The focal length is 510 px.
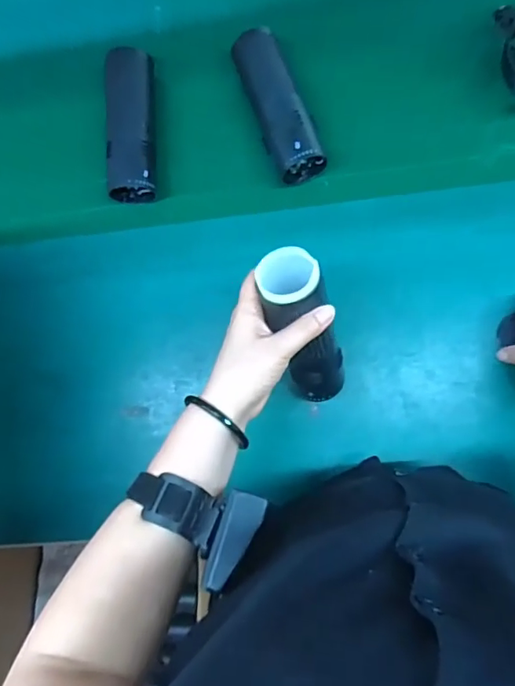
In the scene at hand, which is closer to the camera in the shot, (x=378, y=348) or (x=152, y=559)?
(x=152, y=559)

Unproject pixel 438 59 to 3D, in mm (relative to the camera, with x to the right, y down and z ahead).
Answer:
(229, -360, 650)

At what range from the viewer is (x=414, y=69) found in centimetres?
65.8

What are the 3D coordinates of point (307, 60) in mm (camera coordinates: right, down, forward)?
(66, -373, 675)

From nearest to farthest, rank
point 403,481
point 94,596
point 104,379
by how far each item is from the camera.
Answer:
point 94,596
point 403,481
point 104,379

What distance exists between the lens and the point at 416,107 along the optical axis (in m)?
0.665

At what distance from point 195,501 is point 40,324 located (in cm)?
36.5

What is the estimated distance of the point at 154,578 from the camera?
0.339m

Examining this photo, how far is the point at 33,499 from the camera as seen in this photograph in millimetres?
592

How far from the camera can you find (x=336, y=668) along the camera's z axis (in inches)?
7.05

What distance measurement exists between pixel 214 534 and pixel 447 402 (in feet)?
0.974

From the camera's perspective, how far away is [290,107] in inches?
21.45

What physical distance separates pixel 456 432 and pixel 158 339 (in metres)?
0.336

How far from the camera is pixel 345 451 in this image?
1.801 ft

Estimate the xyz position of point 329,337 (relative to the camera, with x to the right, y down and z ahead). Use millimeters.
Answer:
(64, -5, 457)

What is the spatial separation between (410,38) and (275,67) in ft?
0.722

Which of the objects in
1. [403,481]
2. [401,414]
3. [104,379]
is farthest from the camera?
[104,379]

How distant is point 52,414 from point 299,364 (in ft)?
1.045

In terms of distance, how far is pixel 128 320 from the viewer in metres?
0.596

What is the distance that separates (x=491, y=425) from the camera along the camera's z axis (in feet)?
1.744

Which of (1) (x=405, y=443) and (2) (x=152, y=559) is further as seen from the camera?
(1) (x=405, y=443)

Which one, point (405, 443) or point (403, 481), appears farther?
point (405, 443)

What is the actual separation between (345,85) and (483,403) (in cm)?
44.2
